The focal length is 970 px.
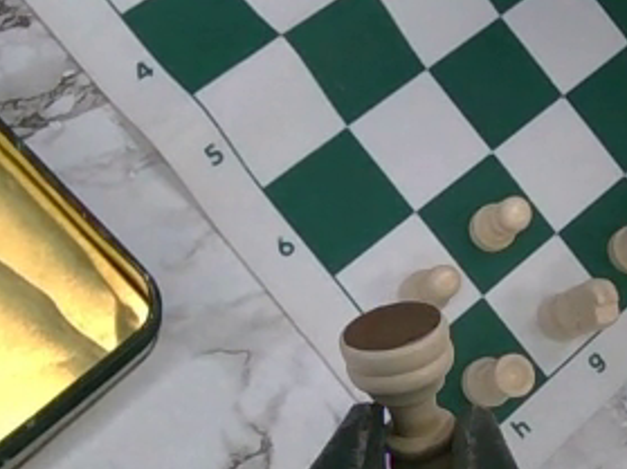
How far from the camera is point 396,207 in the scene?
1.095ft

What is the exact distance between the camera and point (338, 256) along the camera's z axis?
1.072 ft

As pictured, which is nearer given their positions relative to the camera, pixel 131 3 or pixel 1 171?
pixel 1 171

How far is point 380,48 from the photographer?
13.60 inches

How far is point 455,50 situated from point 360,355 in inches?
9.22

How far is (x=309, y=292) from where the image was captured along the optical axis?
0.323 m

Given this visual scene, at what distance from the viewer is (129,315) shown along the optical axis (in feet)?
1.011

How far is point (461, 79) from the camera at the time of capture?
348 millimetres

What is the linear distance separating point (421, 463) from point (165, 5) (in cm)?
23.3

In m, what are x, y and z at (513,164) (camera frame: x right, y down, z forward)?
(0.072, -0.025, 0.344)

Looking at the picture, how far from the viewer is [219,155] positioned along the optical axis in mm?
328

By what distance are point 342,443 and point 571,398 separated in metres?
0.223

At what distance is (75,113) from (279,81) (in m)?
0.065

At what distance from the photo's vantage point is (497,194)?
0.341 m

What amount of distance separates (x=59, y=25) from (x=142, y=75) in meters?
0.029

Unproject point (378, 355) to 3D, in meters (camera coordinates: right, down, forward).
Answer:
(0.009, 0.017, 0.134)

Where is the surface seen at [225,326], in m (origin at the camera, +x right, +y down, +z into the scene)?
(-0.027, 0.030, 0.317)

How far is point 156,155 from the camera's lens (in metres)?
0.327

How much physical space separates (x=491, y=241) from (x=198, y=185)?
9.8 centimetres
